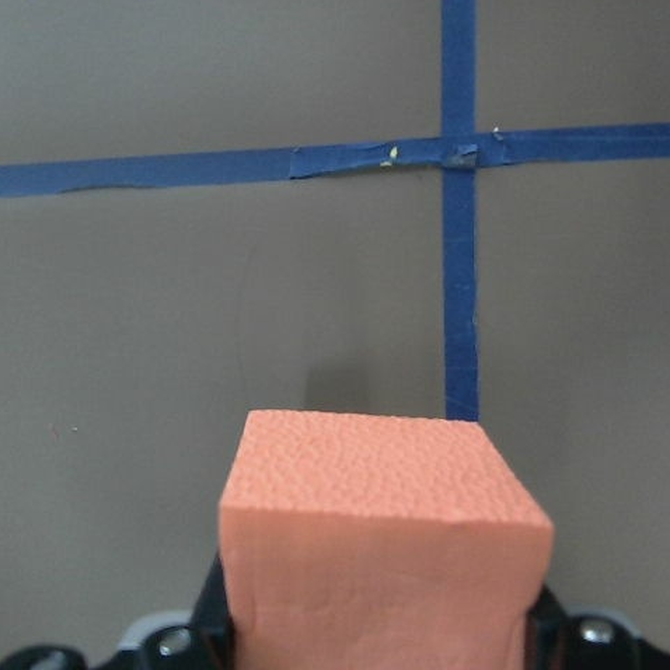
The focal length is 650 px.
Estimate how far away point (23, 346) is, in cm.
20.8
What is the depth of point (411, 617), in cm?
12.0
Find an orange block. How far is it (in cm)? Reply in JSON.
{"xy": [386, 544], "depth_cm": 11.7}
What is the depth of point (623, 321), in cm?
19.1
